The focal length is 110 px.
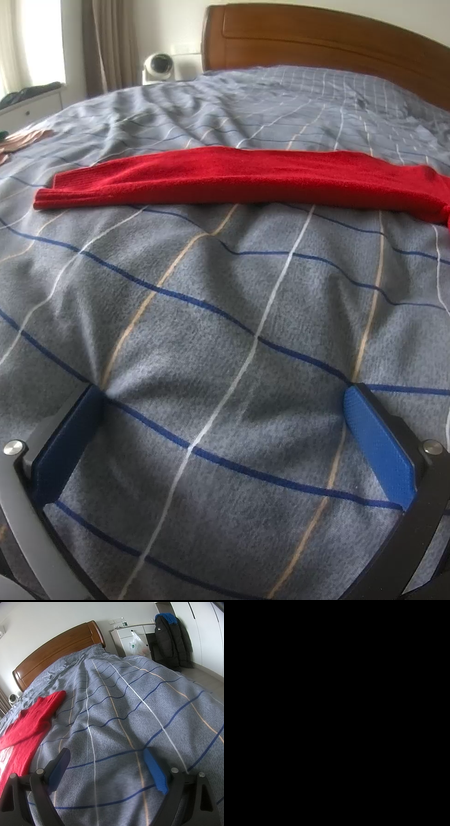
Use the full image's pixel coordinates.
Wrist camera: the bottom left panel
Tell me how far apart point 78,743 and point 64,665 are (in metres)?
1.248

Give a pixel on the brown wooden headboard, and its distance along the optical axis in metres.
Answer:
(59, 653), 1.317 metres

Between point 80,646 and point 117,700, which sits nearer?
point 117,700

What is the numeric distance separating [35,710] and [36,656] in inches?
66.46

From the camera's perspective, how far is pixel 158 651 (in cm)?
131.8

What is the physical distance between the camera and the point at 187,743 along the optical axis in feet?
0.255

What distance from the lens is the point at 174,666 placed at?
122.1cm

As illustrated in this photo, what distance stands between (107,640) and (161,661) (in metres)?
0.935

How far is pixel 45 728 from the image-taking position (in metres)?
0.186

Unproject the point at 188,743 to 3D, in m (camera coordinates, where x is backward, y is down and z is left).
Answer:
(-0.078, 0.025, -0.071)

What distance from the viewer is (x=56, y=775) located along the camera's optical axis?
0.217 ft

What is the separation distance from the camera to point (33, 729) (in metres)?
0.186

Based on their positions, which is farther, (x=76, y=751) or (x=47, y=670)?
(x=47, y=670)

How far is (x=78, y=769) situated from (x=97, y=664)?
36.5cm

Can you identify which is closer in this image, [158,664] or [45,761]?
[45,761]

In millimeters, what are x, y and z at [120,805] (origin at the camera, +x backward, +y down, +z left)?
(-64, 75, -9)

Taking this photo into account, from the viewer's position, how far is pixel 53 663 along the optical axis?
1.203 meters

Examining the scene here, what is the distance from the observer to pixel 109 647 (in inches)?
61.15
